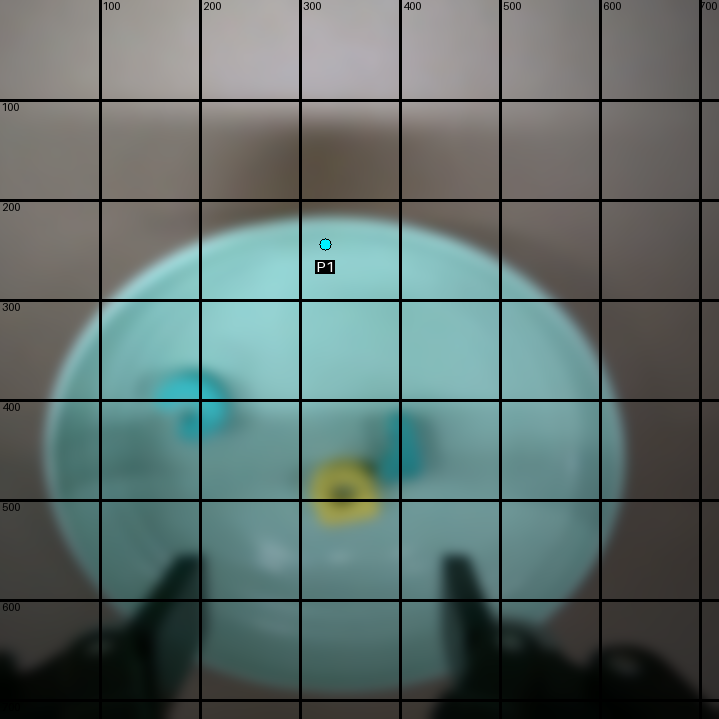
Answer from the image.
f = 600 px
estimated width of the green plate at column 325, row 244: 19.3 cm
